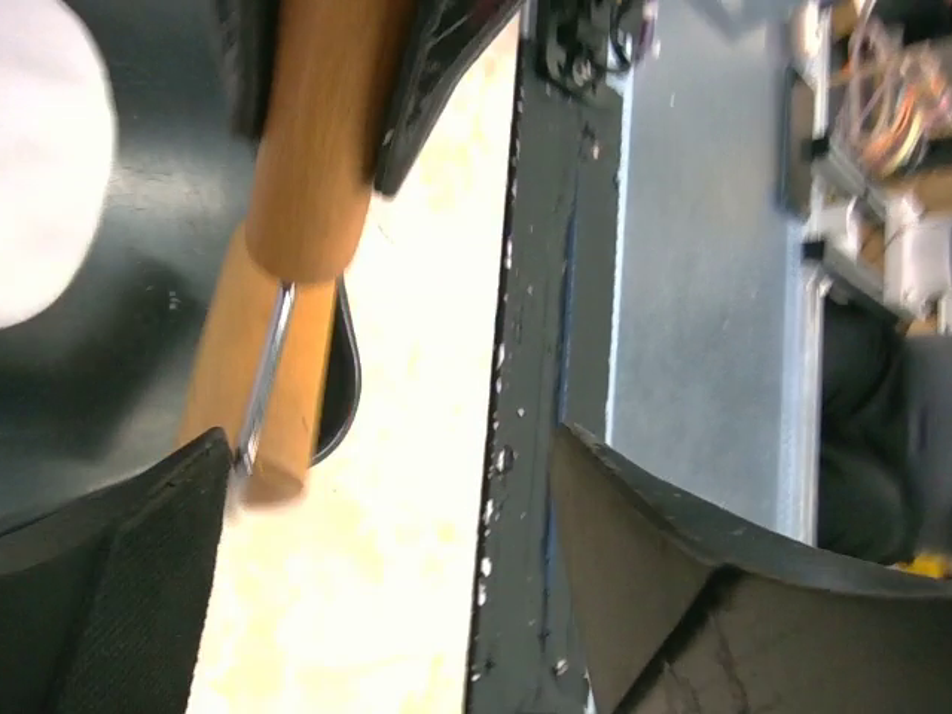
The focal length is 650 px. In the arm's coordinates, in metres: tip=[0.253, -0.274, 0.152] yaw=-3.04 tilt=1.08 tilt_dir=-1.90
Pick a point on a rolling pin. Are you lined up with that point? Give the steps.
Rolling pin: at (259, 371)
Going straight down, the gripper lands at: (305, 432)
Error right in the image ~ -0.017 m
Error up in the image ~ 0.016 m
Image right, in the arm's axes = (cos(yaw), sin(yaw)) = (cos(-3.04), sin(-3.04)) = (-0.995, -0.101)
Image up, in the arm's axes = (-sin(yaw), cos(yaw)) = (0.101, -0.995)
Move = error right * image right + error up * image up = -0.017 * (-0.995, -0.101) + 0.016 * (0.101, -0.995) = (0.019, -0.014) m
New position = tip + move = (0.253, -0.274) + (0.019, -0.014) = (0.272, -0.288) m
Distance to move = sqrt(0.019**2 + (-0.014)**2) = 0.024 m
Lined up (within 0.02 m)? 0.024 >= 0.02, so no
